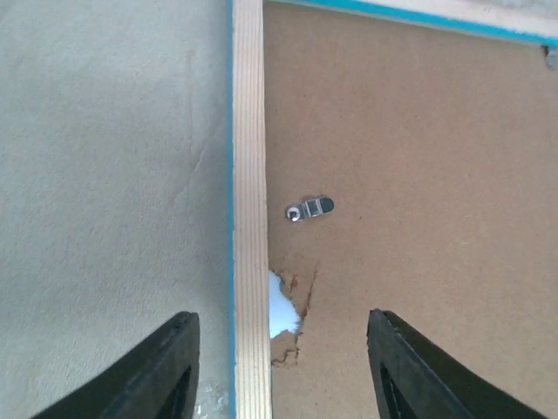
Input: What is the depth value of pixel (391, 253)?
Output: ~17.6 centimeters.
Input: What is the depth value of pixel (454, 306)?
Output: ~17.7 centimeters.
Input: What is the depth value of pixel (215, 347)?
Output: ~14.9 centimeters.
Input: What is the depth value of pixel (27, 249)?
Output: ~13.8 centimeters.
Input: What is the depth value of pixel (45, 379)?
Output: ~13.1 centimeters.
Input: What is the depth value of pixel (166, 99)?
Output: ~16.3 centimeters.
